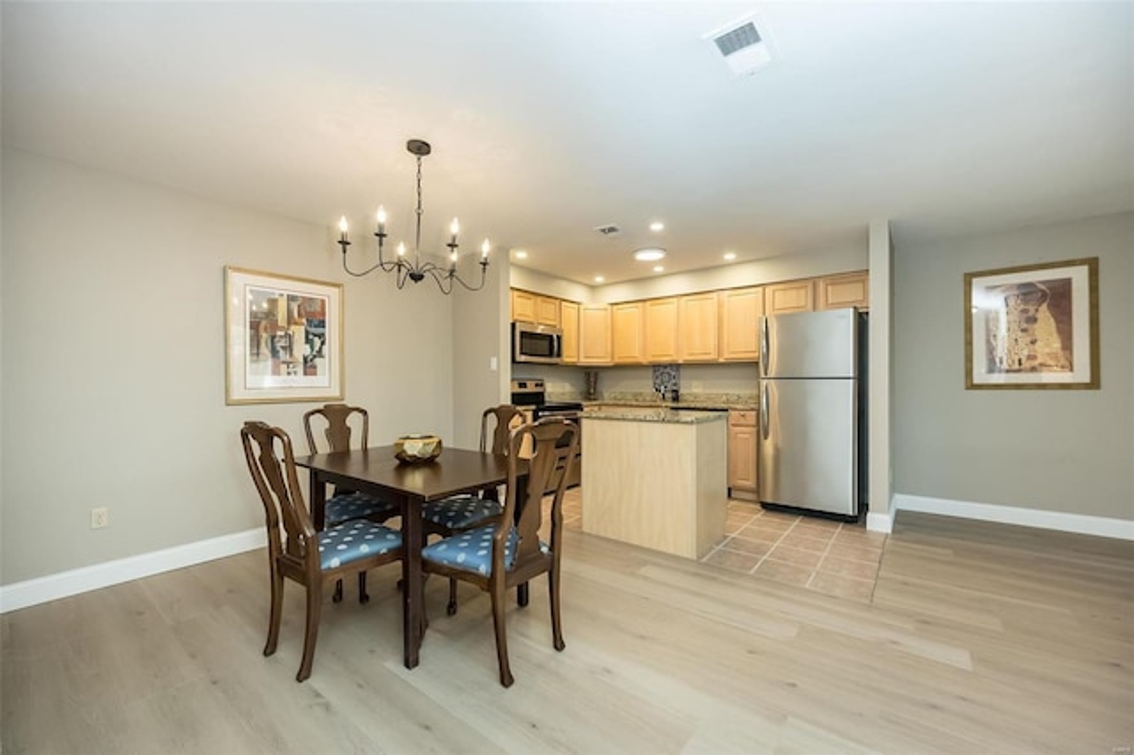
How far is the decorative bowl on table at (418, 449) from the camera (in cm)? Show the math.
Edges: (393, 448), (442, 448)
True size ≈ 25.4 cm
Apparent size = 442 - 393 = 49 px
Focal length ≈ 490 px
Depth = focal length * true size / apparent size = 490 * 25.4 / 49 = 254.0 cm
